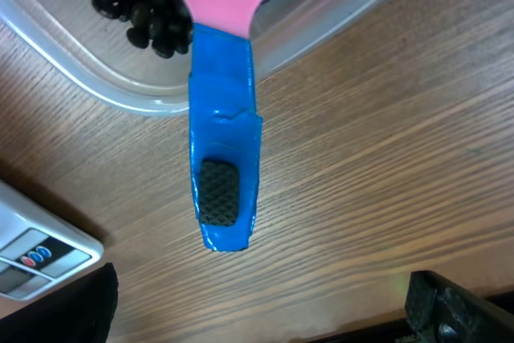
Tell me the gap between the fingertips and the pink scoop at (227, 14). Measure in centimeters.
About 8.1 cm from the pink scoop at (227, 14).

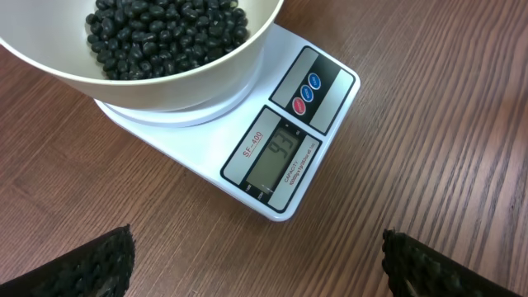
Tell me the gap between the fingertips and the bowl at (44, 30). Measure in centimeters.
About 19.5 cm from the bowl at (44, 30).

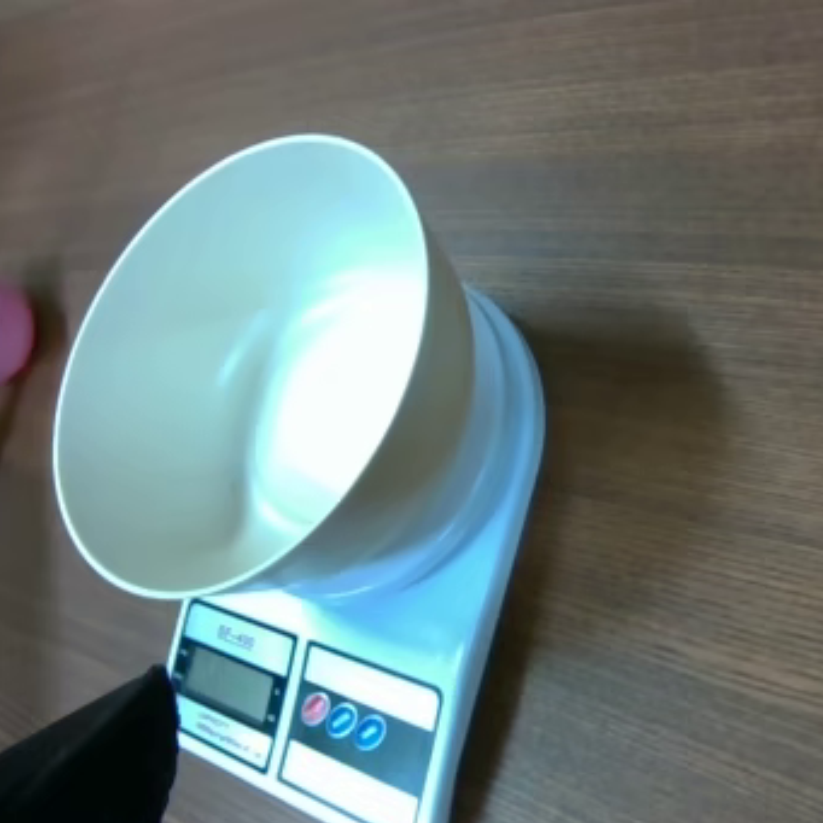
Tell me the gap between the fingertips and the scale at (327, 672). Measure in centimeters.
About 22.8 cm from the scale at (327, 672).

